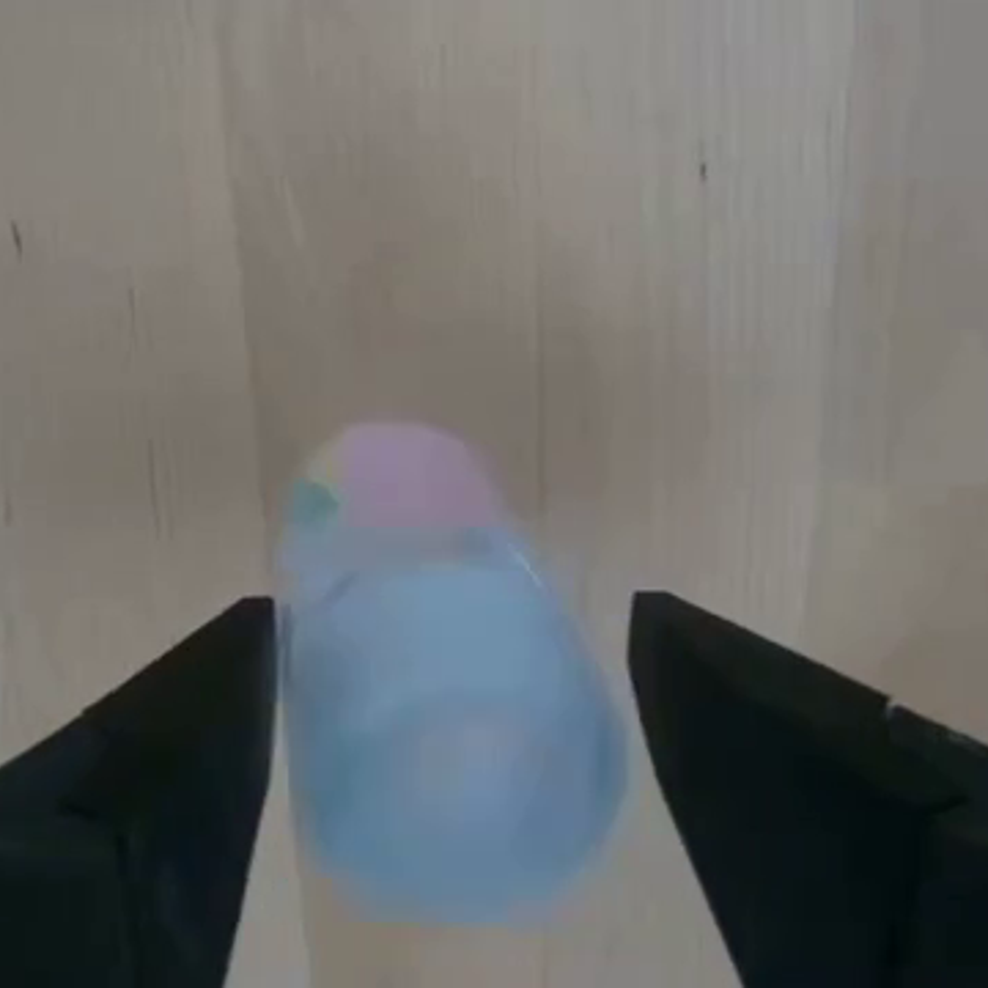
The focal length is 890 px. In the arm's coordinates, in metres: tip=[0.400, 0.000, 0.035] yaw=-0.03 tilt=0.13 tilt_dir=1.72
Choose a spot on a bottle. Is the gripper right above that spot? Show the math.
Bottle: pixel (459, 750)
Spot straight below the gripper: (445, 602)
Offset right in the image ≈ 0.002 m
Offset up in the image ≈ -0.017 m
Image right, in the arm's axes = (cos(yaw), sin(yaw)) = (cos(-0.03), sin(-0.03)) = (1.000, -0.030)
Image up, in the arm's axes = (-sin(yaw), cos(yaw)) = (0.030, 1.000)
Move = offset right × image right + offset up × image up = 0.002 × (1.000, -0.030) + (-0.017) × (0.030, 1.000) = (0.001, -0.017) m
Goal = tip + move = (0.400, 0.000) + (0.001, -0.017) = (0.401, -0.017) m
Distance to move = √(0.001² + (-0.017)²) = 0.017 m
Lined up (within 0.02 m)? 0.017 < 0.02, so yes
